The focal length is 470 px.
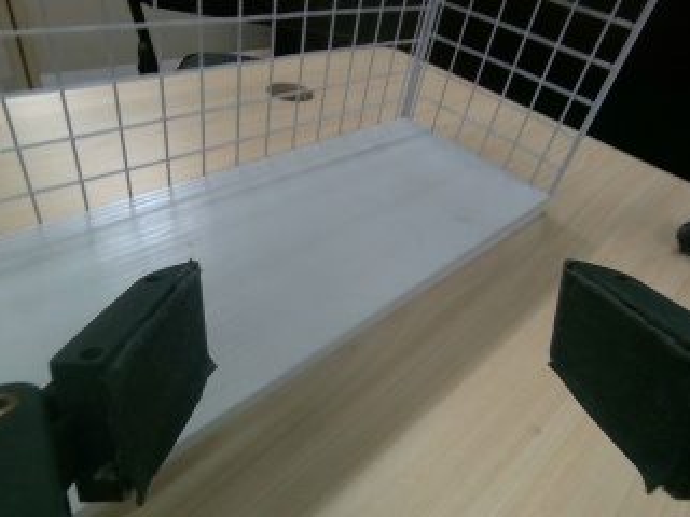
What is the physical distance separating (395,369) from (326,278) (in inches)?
2.52

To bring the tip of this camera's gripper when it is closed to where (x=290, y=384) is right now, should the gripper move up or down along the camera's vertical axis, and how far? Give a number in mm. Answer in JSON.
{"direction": "down", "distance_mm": 51}

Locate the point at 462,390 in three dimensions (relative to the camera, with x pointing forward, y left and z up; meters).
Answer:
(0.234, -0.058, -0.066)

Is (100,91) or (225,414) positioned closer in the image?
(225,414)

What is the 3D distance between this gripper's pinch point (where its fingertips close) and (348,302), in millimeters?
142

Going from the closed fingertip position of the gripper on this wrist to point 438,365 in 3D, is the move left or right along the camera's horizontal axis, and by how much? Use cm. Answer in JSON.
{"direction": "right", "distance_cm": 4.2}

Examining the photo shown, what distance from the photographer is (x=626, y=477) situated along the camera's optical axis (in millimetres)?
212

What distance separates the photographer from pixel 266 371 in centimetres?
21.4

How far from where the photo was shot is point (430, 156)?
401 millimetres

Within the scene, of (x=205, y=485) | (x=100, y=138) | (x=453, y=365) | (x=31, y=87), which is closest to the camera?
(x=205, y=485)

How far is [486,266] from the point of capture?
31.7 cm

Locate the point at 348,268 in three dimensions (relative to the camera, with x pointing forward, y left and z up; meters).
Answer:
(0.276, -0.002, -0.006)

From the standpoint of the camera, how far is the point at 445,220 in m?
0.330

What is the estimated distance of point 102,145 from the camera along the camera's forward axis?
0.346 metres

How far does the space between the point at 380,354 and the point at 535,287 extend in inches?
5.07

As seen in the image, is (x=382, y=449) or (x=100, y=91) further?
(x=100, y=91)

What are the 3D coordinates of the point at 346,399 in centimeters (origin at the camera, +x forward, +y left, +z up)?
(21.8, 0.0, -6.6)

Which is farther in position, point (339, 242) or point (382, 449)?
point (339, 242)

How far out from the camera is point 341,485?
0.615 feet

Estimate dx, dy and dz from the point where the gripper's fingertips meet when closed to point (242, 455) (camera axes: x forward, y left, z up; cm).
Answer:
(7.5, 4.9, -7.3)

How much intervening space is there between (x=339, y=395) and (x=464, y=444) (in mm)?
60

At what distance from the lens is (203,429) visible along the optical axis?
0.192 m

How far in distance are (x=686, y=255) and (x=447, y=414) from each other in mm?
277

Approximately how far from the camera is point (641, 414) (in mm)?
74

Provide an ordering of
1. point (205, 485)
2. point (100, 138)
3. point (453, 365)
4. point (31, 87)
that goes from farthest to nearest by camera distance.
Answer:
point (31, 87) → point (100, 138) → point (453, 365) → point (205, 485)

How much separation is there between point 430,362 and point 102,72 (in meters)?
1.622

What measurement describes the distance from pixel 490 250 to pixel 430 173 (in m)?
0.086
